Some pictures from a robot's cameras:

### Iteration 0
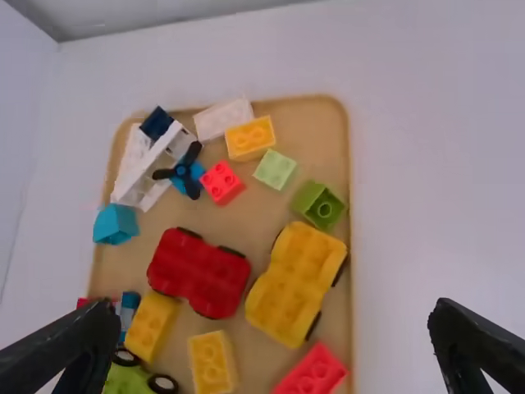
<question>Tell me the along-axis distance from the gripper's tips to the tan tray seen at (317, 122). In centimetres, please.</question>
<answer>25.1</answer>

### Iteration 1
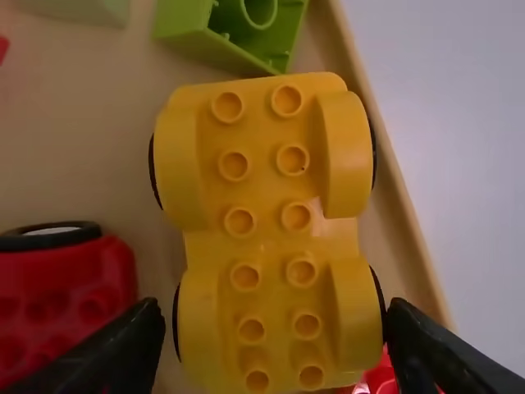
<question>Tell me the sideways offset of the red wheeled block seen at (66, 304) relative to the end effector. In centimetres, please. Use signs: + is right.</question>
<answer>-6.2</answer>
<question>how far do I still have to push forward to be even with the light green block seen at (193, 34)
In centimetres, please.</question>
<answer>2.5</answer>

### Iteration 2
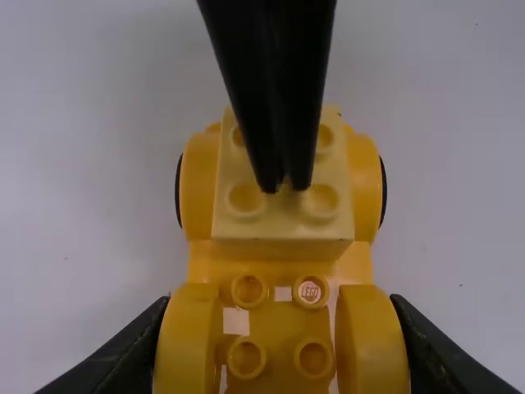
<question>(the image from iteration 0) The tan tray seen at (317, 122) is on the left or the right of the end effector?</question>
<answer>right</answer>
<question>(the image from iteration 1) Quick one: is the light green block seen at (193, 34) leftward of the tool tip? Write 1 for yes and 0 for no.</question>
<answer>1</answer>
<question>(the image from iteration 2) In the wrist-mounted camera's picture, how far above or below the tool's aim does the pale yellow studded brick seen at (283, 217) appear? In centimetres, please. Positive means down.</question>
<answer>-3.6</answer>
